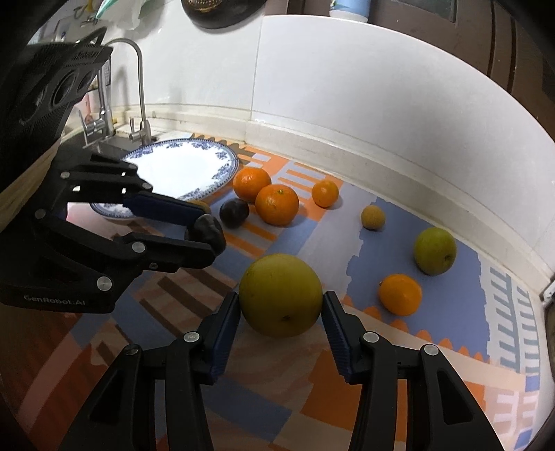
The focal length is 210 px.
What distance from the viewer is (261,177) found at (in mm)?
208

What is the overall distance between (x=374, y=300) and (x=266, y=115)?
0.320 m

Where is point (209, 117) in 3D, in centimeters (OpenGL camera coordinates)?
(-13.9, 23.7, -35.1)

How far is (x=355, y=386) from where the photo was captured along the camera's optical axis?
0.353 ft

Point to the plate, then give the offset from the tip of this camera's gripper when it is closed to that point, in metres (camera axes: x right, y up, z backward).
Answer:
(184, 167), offset (-0.137, 0.138, -0.138)

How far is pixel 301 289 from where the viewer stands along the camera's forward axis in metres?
0.104

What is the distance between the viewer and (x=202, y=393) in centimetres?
9.6

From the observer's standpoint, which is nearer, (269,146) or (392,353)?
(392,353)

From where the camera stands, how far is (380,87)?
0.210 m

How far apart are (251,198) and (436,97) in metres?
0.276

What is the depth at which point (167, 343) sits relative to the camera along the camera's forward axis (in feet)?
0.372

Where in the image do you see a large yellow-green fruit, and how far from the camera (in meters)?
(280, 295), 0.102 meters

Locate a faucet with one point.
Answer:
(139, 90)

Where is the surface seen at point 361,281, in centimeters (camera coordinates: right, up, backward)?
(6.9, -3.6, -17.1)

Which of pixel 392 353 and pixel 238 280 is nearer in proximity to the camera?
pixel 392 353

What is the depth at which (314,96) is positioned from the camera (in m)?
0.262

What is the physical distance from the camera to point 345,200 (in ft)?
0.826

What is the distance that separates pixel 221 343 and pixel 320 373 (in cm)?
7.5

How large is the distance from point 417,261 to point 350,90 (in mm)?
237

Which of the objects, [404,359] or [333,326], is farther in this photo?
[333,326]
